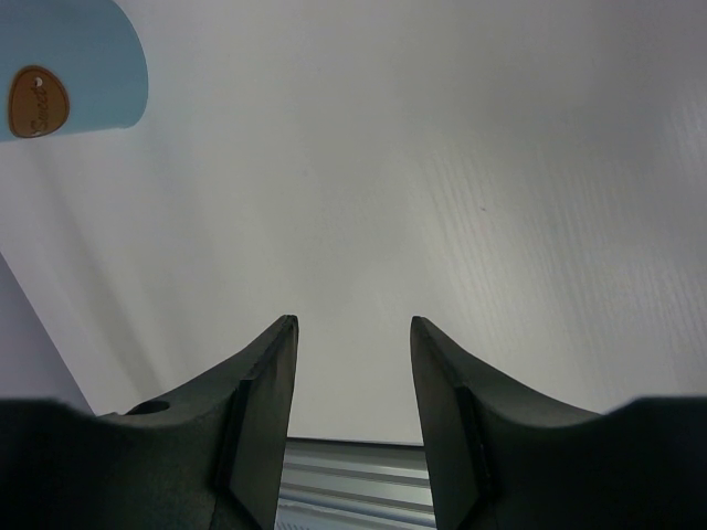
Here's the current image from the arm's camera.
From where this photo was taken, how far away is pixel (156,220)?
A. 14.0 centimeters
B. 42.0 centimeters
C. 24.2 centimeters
B
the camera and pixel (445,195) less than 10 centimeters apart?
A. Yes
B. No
B
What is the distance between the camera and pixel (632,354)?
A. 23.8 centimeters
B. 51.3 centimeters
A
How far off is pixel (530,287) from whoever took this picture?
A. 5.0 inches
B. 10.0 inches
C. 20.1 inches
B
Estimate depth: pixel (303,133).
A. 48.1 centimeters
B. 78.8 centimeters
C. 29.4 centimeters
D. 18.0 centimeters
C
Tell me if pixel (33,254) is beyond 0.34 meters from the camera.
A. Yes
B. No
A
